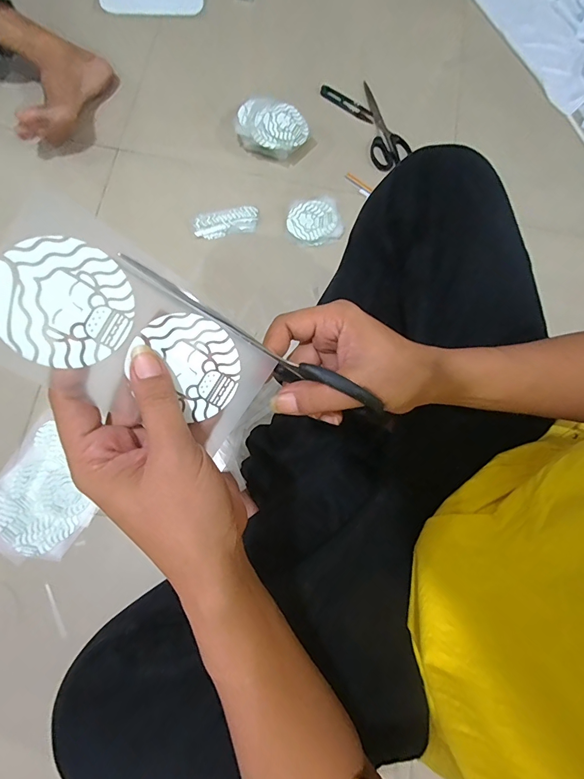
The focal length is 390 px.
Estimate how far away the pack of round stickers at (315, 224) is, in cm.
68.7
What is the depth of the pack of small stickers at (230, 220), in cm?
67.5
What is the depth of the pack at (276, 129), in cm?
70.1
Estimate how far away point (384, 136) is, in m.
0.743
